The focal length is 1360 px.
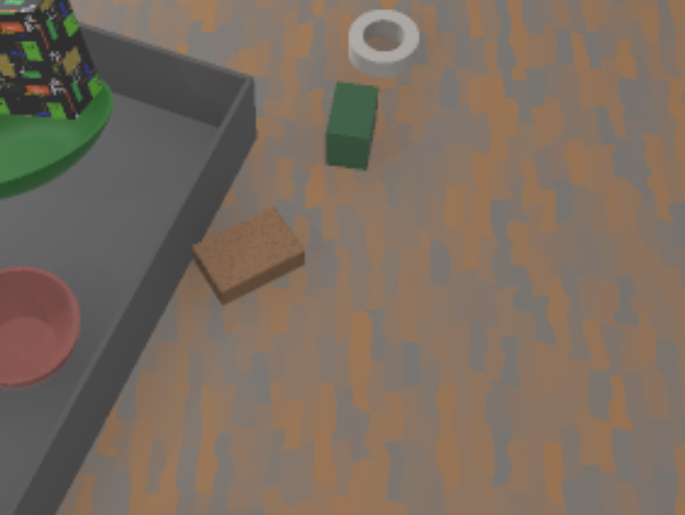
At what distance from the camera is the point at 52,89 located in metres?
0.913

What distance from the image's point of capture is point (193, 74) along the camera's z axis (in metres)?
0.993

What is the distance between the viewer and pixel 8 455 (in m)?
0.898

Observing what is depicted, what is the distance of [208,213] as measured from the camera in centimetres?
98.3

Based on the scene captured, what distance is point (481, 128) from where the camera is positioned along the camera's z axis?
3.439 ft

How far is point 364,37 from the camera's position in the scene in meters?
1.081

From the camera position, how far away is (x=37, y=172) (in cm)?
87.1
